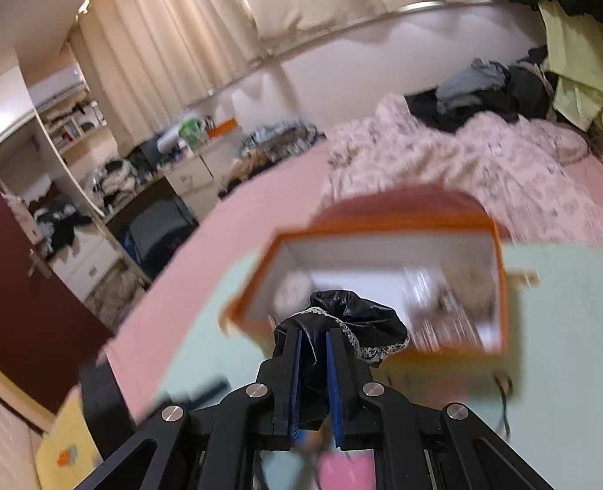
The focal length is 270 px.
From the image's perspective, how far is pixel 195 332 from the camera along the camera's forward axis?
0.390 m

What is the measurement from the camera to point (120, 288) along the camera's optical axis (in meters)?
1.737

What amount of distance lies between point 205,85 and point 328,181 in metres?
1.030

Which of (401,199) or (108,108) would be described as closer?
(401,199)

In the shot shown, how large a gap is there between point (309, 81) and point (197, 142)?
27.53 inches

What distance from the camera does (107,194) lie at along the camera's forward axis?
1743mm

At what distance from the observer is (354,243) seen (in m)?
0.284

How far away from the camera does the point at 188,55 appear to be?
47.69 inches

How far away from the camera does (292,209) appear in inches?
38.95

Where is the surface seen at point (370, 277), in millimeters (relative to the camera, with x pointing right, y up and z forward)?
(78, -37, 303)

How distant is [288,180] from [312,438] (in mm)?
1161

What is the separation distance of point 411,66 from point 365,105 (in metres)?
0.322

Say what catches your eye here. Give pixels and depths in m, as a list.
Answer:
- black cloth (348, 314): 0.130 m
- box (383, 230): 0.264 m

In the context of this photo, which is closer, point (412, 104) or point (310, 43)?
point (412, 104)

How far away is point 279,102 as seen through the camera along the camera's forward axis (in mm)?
1390

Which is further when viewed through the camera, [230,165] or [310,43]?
[230,165]

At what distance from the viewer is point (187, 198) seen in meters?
1.564

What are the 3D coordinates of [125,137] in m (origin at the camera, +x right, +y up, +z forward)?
(-1.368, 0.871, 1.698)
